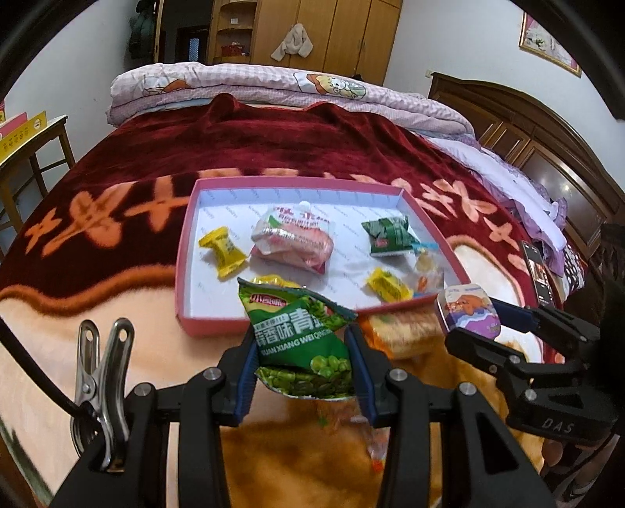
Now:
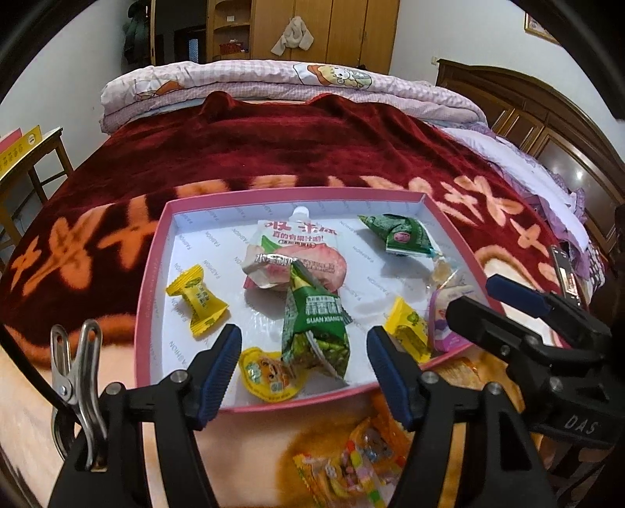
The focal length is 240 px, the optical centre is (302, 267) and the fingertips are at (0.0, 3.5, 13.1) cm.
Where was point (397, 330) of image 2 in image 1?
[377, 279]
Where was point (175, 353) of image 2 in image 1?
[202, 290]
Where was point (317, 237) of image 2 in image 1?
[313, 223]
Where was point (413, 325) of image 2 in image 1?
[386, 277]
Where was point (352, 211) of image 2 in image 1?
[342, 200]
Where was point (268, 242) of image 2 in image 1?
[274, 221]
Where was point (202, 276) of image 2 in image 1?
[228, 233]
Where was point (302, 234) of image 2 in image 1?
[302, 219]
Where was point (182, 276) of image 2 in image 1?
[212, 233]
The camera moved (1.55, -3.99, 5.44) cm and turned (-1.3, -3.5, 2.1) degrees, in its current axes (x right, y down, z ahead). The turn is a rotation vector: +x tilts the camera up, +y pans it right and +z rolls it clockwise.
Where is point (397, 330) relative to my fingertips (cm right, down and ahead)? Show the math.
Same point in image 1: (377, 279)
Lens distortion: too large to triangulate
Depth by eye ≈ 14.9 cm
Right of the camera ≈ 6.4 cm
Down from the camera ≈ 4.3 cm
Offset = (right, down, depth) - fingertips = (6.4, 4.3, 14.9) - (0.0, 3.5, 13.1) = (6.4, 0.8, 1.8) cm
Would the fingertips close on that exact spot? no
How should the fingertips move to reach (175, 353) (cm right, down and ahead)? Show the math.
Same point in image 1: (202, 290)
Lens distortion: too large to triangulate
Depth by eye ≈ 13.9 cm
Right of the camera ≈ -8.7 cm
Down from the camera ≈ 5.8 cm
Offset = (right, down, depth) - fingertips = (-8.7, 5.8, 13.9) - (0.0, 3.5, 13.1) = (-8.7, 2.3, 0.8) cm
Would the fingertips close on that exact spot? no
